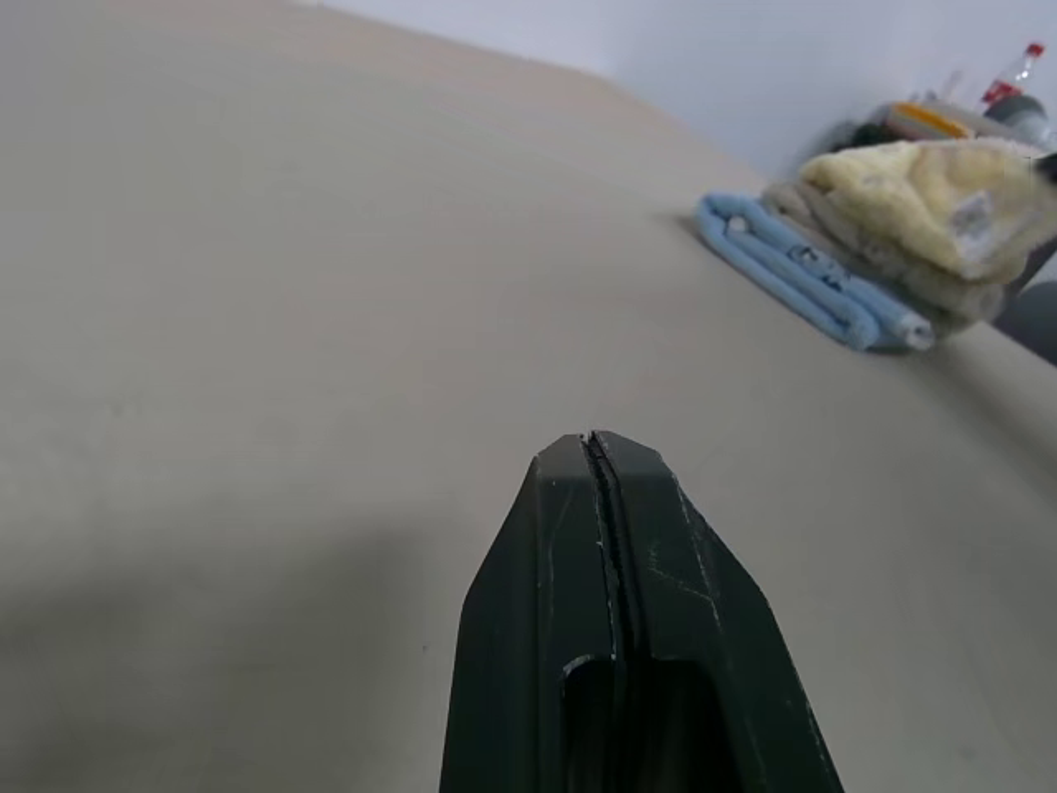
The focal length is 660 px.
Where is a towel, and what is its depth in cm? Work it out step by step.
Position in the image: (843, 304)
Edges: (701, 203), (906, 348)
Span in the image = √((906 − 701)² + (348 − 203)²) = 251 px
Physical span ≈ 16.6 cm
Depth = focal length × physical span / span in the image = 660 × 16.6 / 251 = 43.6 cm
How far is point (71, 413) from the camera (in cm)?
15.2
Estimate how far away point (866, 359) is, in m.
0.39
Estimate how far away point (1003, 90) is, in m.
1.19
